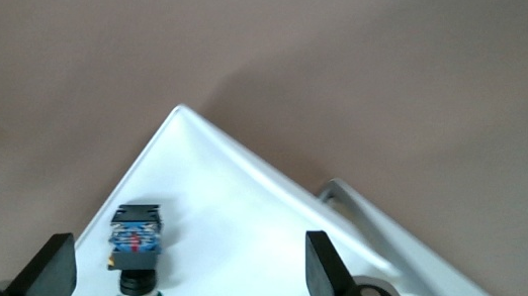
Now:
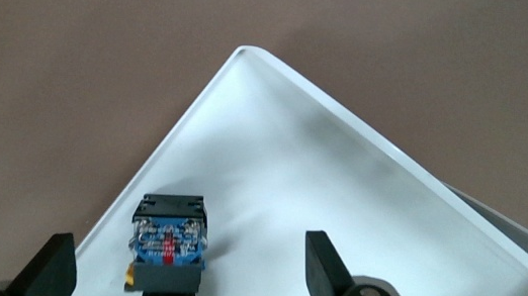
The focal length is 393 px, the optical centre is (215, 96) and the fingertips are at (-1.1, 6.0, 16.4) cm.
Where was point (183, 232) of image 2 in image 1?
[143, 230]
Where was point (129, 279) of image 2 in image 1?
[111, 262]
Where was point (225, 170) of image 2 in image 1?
[173, 186]
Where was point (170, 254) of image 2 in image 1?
[136, 245]
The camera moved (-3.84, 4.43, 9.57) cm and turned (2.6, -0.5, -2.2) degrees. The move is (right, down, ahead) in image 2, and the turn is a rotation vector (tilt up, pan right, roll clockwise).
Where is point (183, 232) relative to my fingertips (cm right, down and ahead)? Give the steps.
In image 1: (143, 230)
Lens distortion: small
Without the rotation = (143, 230) rotated by (-2.6, 0.5, 2.2) degrees = (140, 247)
Parallax in x = 140 - 183 = -43 px
Pixels from centre = 140 - 215 = -75 px
Depth = (focal length * move right - pixels from centre * move ahead) / parallax = (393 * (-3.84) - (-75) * 9.57) / (-43) = (-1509.12 - (-717.75)) / (-43) = -791.37 / (-43) = 18.4 cm
Right of the camera = (x - centre x) * depth / focal length = (183 - 215) * 18.4 / 393 = -1.5 cm
Down from the camera = (y - centre y) * depth / focal length = (232 - 96) * 18.4 / 393 = 6.4 cm
Offset = (right, down, depth) - fingertips = (-1.5, 6.4, 18.4) - (-1.1, 6.0, 16.4) = (-0.4, 0.4, 2.0) cm
Between the fingers? no
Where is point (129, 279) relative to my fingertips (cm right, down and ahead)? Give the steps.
In image 1: (111, 262)
Lens distortion: small, but there's too little parallax to triangulate reliably
Depth by eye ≈ 18.8 cm
Right of the camera = (x - centre x) * depth / focal length = (129 - 215) * 18.8 / 393 = -4.1 cm
Down from the camera = (y - centre y) * depth / focal length = (279 - 96) * 18.8 / 393 = 8.8 cm
Offset = (right, down, depth) - fingertips = (-4.1, 8.8, 18.8) - (-1.1, 6.0, 16.4) = (-3.0, 2.8, 2.4) cm
Between the fingers? no
